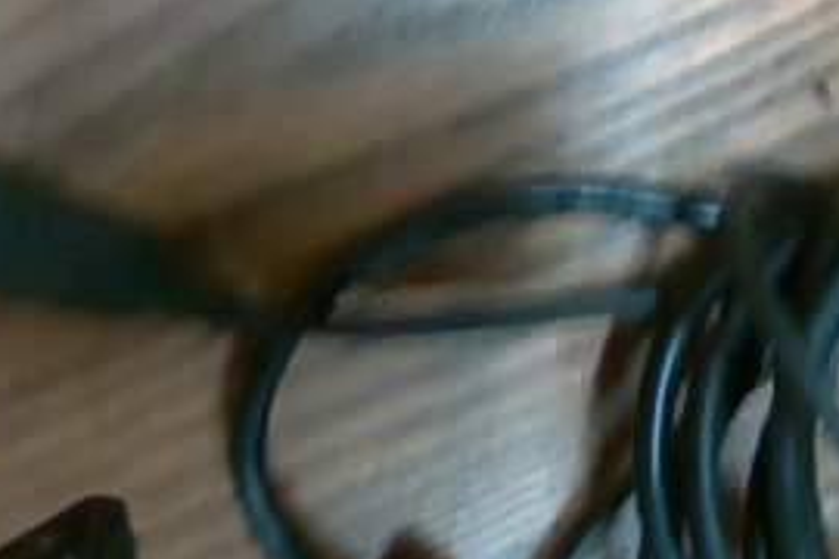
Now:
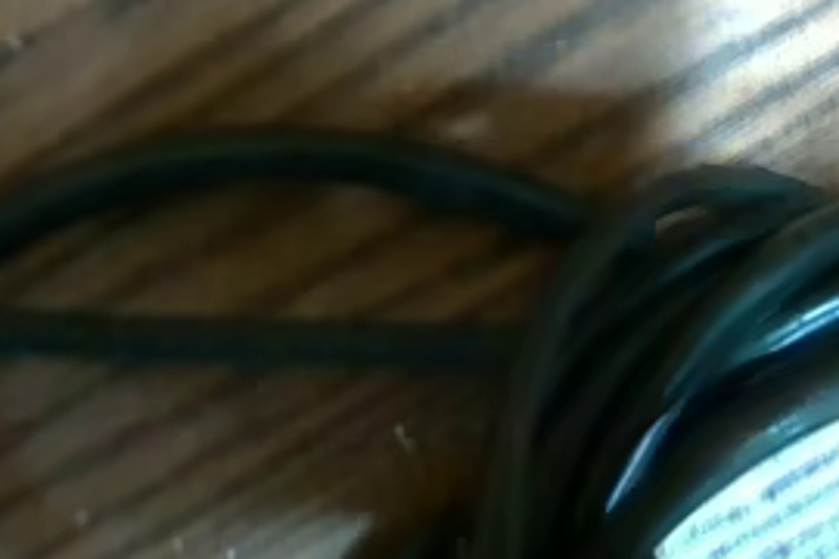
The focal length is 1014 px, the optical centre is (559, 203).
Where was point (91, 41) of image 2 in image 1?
[440, 145]
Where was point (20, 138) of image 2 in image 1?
[383, 203]
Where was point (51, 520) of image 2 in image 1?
[347, 473]
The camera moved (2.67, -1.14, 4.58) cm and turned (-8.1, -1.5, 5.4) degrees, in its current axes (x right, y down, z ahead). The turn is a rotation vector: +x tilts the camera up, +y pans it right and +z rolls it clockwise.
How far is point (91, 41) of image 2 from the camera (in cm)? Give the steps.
Same point in image 1: (440, 145)
Lens distortion: small
Without the rotation = (440, 145) rotated by (8.1, 1.5, -5.4) degrees = (453, 10)
Disparity in x = 453 - 91 = 362 px
Pixels from centre = 453 - 559 = -106 px
Depth = (focal length * move right - pixels from centre * move ahead) / disparity = (1014 * 2.67 - (-106) * 4.58) / 362 = (2707.38 - (-485.48)) / 362 = 3192.86 / 362 = 8.8 cm
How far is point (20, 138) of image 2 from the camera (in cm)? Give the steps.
Same point in image 1: (383, 203)
Lens distortion: small
Without the rotation = (383, 203) rotated by (8.1, 1.5, -5.4) degrees = (403, 75)
Disparity in x = 403 - 20 = 383 px
Pixels from centre = 403 - 559 = -156 px
Depth = (focal length * move right - pixels from centre * move ahead) / disparity = (1014 * 2.67 - (-156) * 4.58) / 383 = (2707.38 - (-714.48)) / 383 = 3421.86 / 383 = 8.9 cm
